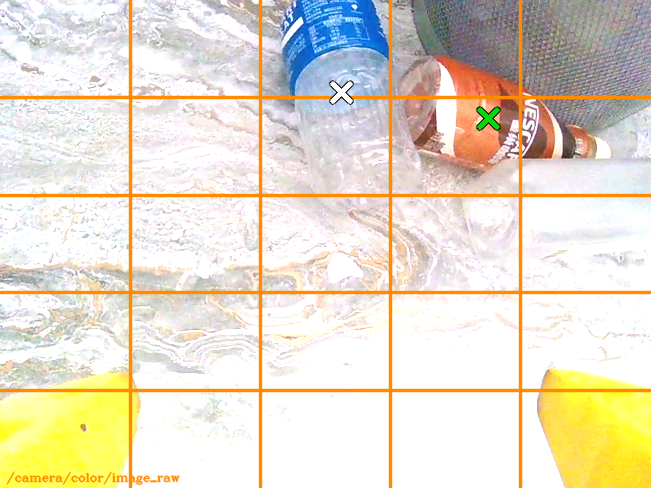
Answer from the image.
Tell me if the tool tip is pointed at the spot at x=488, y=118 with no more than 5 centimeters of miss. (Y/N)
N
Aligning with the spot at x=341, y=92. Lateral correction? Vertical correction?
right 0.3 centimeters / up 5.4 centimeters
